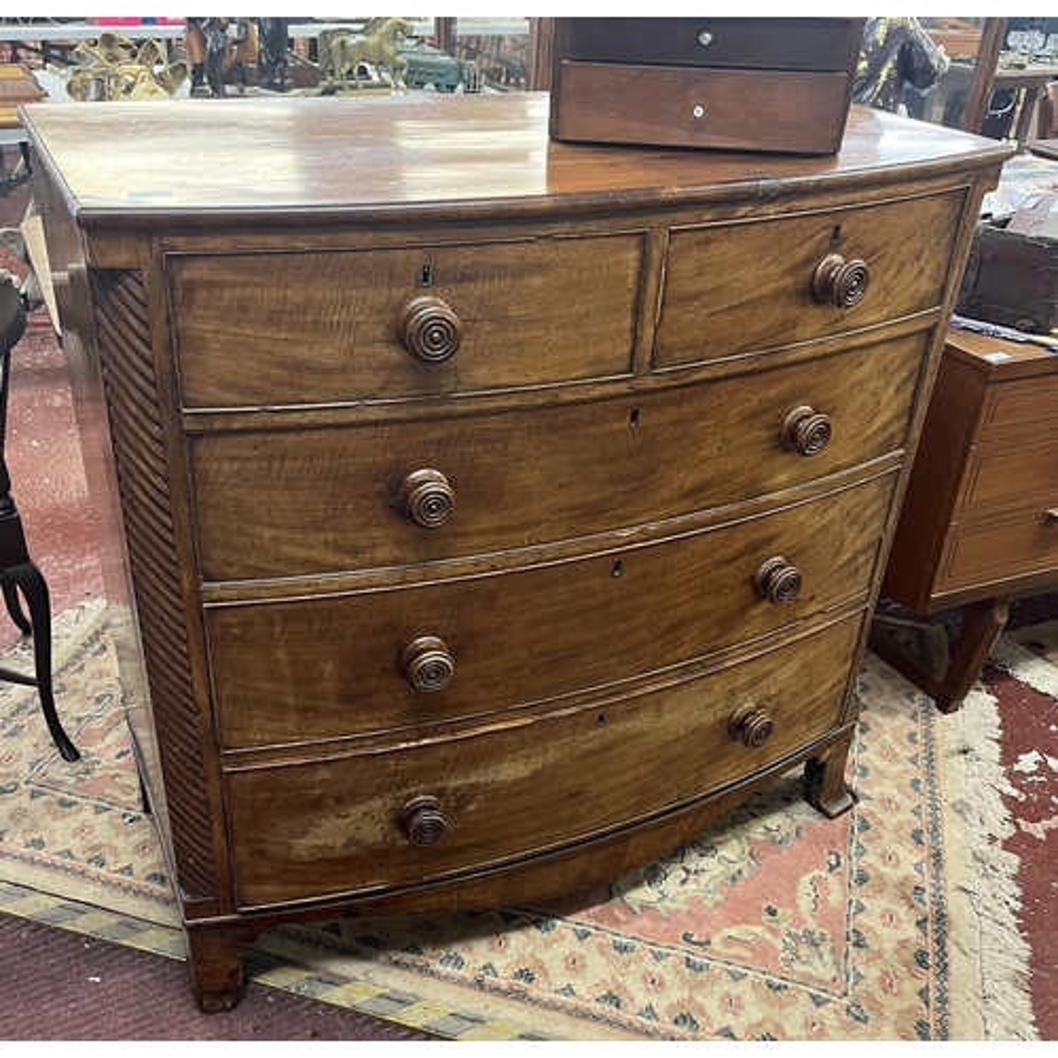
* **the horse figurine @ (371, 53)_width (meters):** 0.2
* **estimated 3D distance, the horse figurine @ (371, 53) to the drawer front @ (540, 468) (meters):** 1.9
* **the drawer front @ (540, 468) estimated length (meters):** 0.9
